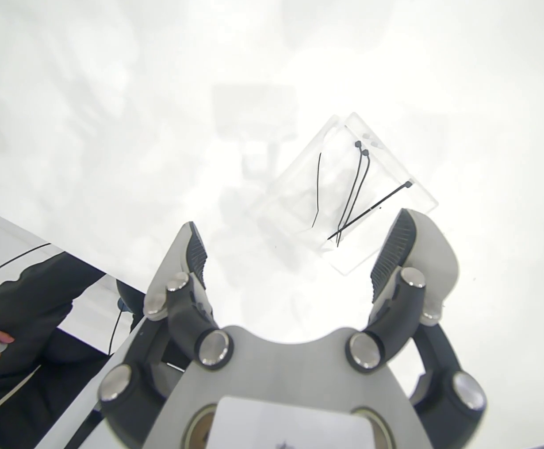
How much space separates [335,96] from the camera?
0.142 meters

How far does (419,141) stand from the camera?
148 millimetres

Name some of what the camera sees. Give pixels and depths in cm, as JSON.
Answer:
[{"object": "table", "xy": [433, 79], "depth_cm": 12.7}, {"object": "tray", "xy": [287, 198], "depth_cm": 18.7}]

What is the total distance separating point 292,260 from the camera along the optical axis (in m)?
0.221

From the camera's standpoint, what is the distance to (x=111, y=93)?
163 millimetres

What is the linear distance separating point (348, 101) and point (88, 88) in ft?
0.678

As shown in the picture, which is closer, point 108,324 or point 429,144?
point 429,144

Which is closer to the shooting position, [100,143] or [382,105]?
[382,105]

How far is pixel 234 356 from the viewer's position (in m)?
0.059

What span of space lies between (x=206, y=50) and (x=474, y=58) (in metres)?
0.194

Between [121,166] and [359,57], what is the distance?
0.724 feet

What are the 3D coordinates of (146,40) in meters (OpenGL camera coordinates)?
(-0.090, 0.135, -0.143)

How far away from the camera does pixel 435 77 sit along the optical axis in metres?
0.127

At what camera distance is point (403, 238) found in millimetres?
85

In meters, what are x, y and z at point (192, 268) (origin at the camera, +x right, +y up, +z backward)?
(-0.037, -0.020, -0.099)

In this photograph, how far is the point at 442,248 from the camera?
0.076 metres

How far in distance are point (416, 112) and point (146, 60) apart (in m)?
0.212
